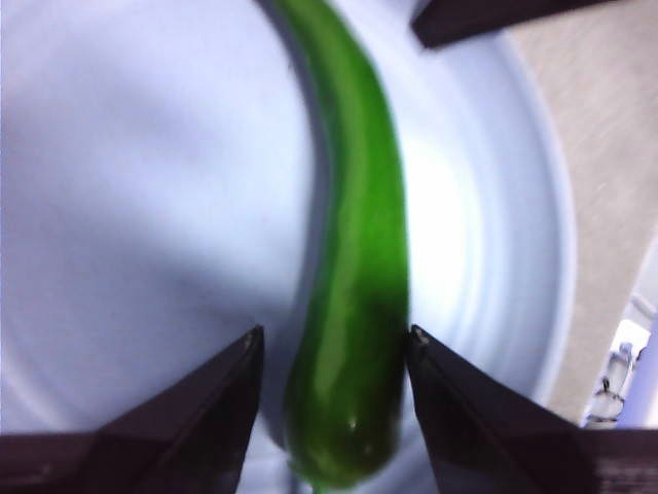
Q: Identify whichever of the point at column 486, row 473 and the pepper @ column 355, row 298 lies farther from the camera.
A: the pepper @ column 355, row 298
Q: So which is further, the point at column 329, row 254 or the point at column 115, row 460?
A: the point at column 329, row 254
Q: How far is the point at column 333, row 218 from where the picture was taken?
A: ~16.6 cm
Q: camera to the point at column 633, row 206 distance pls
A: ~31.3 cm
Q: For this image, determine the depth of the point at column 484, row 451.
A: ~8.3 cm
